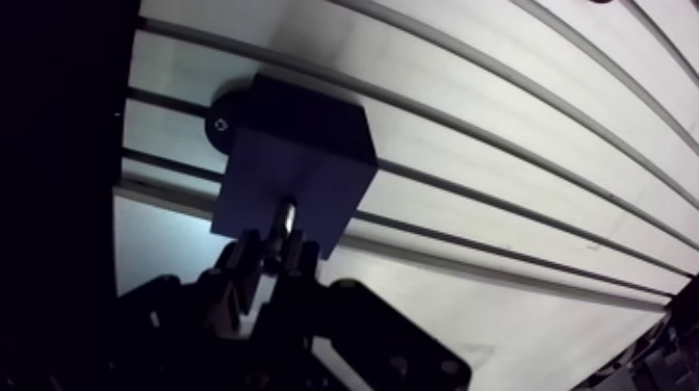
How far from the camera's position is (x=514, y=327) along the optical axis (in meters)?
0.438

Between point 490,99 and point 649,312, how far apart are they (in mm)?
513

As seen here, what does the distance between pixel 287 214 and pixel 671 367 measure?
16.350ft

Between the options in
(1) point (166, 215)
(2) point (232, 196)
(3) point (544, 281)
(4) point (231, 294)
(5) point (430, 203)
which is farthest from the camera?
(3) point (544, 281)

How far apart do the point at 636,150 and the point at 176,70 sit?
390mm

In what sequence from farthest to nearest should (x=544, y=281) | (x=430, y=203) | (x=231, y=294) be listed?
(x=544, y=281)
(x=430, y=203)
(x=231, y=294)

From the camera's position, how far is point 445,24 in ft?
0.730

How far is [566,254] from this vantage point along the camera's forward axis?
0.376m

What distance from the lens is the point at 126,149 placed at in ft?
0.862

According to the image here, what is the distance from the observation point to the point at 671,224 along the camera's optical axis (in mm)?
368

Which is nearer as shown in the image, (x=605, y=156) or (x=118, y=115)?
(x=118, y=115)

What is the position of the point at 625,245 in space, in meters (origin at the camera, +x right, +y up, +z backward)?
(0.329, -0.047, -0.382)

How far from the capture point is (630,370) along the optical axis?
3.320 metres

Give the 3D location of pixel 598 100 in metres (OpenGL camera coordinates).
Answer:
(0.199, 0.084, -0.260)

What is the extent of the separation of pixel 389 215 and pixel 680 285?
1.832 feet

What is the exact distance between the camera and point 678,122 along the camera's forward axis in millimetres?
274

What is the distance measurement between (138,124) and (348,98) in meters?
0.147

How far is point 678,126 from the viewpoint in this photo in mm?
282

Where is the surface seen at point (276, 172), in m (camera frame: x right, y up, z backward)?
(-0.035, 0.017, -0.201)

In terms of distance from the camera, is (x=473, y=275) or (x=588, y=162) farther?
(x=473, y=275)

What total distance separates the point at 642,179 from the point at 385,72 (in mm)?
288

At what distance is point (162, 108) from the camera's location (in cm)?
24.3

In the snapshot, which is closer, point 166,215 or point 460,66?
point 460,66
